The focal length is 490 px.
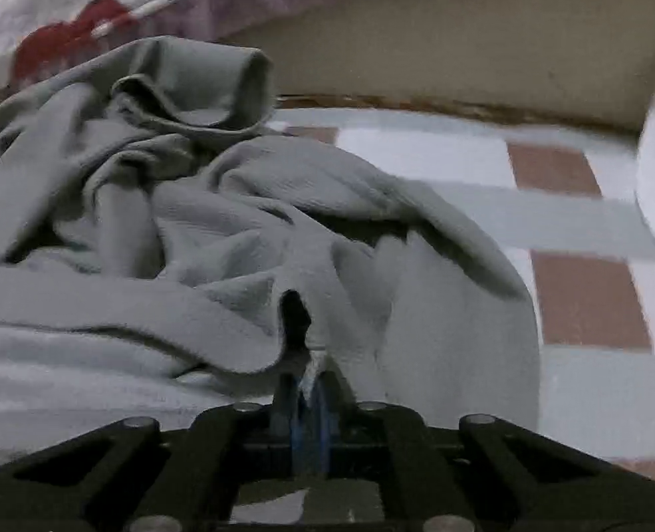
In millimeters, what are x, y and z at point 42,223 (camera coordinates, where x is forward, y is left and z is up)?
(267, 177, 27)

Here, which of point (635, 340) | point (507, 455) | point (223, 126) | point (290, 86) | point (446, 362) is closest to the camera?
point (507, 455)

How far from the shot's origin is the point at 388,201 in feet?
0.837

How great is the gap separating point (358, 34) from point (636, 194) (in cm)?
25.5

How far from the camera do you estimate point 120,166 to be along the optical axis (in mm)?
286

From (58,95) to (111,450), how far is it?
32.6cm

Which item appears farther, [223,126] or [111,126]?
[223,126]

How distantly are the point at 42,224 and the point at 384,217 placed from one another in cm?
20.8

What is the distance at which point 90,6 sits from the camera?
384 mm

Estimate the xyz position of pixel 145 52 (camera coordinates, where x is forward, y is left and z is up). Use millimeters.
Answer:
(357, 148, 177)

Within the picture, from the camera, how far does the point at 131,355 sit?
16.8cm

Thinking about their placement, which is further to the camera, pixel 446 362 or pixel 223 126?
pixel 223 126

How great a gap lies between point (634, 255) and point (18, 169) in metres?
0.419

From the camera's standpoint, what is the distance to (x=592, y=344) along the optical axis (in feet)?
0.764

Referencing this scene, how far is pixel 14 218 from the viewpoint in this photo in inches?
10.34

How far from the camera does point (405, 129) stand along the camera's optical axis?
0.388 metres

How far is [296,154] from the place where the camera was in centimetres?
30.0

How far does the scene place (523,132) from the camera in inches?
14.90

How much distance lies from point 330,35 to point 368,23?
0.035 m

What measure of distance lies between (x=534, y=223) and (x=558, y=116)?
15.9cm

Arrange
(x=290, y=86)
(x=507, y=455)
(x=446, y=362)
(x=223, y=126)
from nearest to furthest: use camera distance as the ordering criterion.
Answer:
(x=507, y=455)
(x=446, y=362)
(x=223, y=126)
(x=290, y=86)

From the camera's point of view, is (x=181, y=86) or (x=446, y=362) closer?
(x=446, y=362)

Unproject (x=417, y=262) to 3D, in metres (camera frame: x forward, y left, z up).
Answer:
(0.240, -0.044, 0.002)
